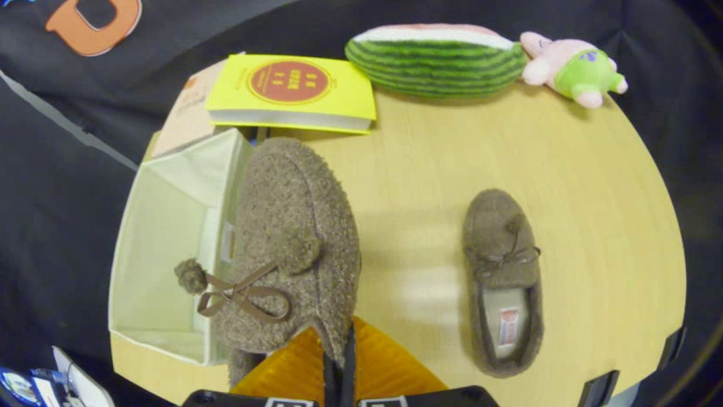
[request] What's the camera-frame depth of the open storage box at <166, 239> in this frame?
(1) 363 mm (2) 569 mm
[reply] (1) 363 mm
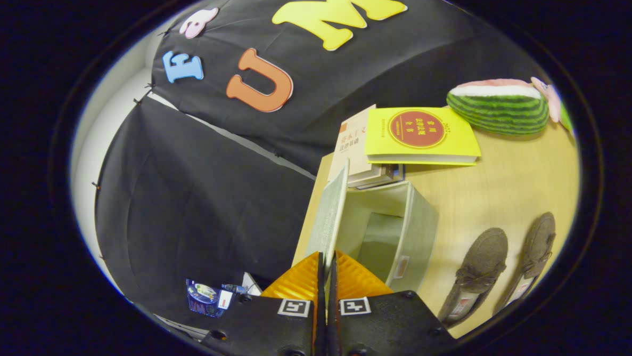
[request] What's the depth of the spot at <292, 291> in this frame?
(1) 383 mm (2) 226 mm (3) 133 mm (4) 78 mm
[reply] (4) 78 mm
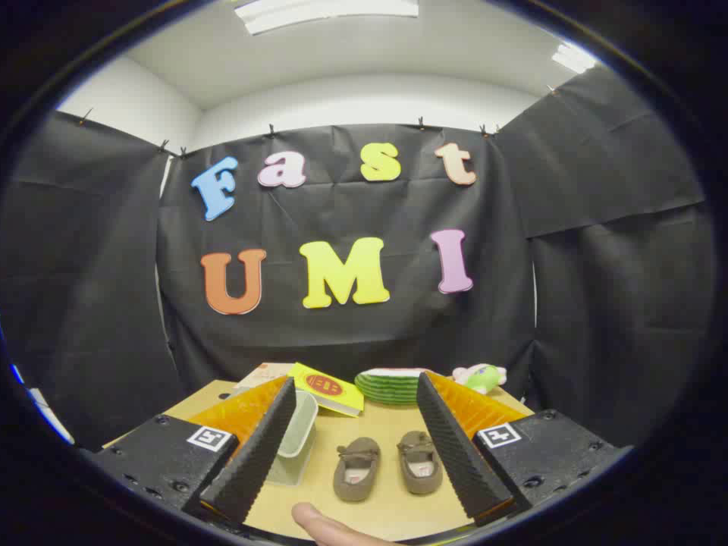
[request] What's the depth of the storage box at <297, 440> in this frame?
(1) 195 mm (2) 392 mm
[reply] (2) 392 mm
